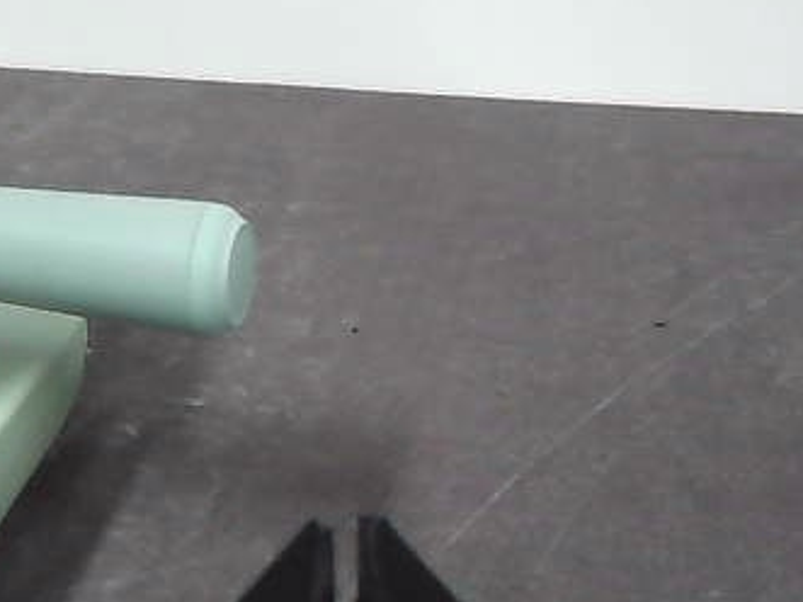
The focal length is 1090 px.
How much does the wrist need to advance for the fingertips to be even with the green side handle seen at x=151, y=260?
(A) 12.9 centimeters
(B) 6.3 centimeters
(A)
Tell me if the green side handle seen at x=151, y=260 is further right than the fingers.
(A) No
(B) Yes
(A)
